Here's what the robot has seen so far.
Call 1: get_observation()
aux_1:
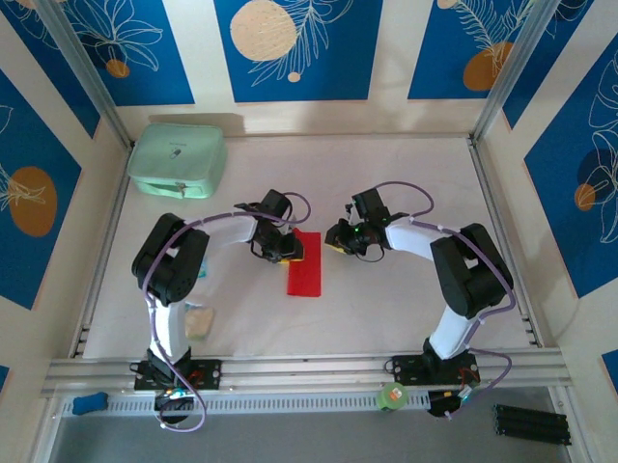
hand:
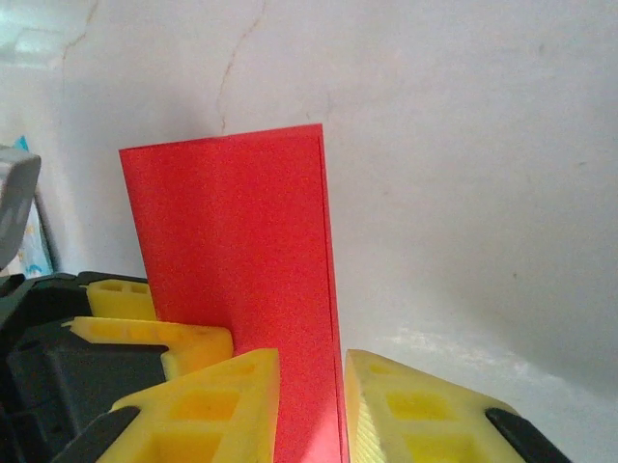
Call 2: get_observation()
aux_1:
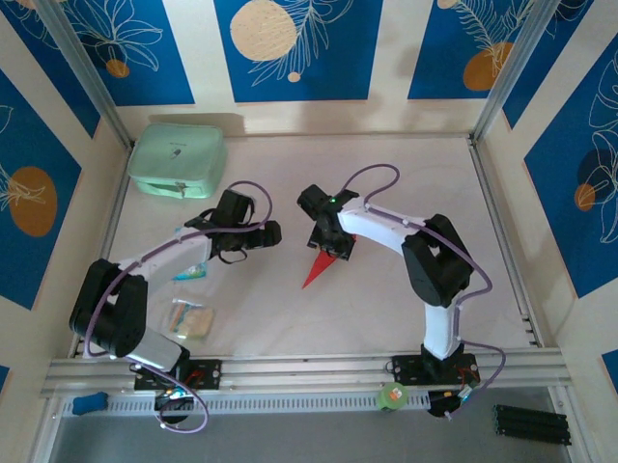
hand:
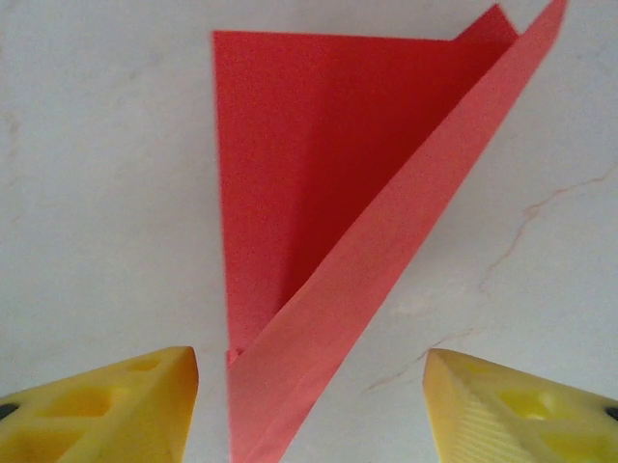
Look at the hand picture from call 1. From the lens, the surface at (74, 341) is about 12.9 centimeters away.
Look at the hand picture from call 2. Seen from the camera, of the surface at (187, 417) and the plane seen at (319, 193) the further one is the plane seen at (319, 193).
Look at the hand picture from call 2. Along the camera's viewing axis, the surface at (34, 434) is 5.9 centimeters out.
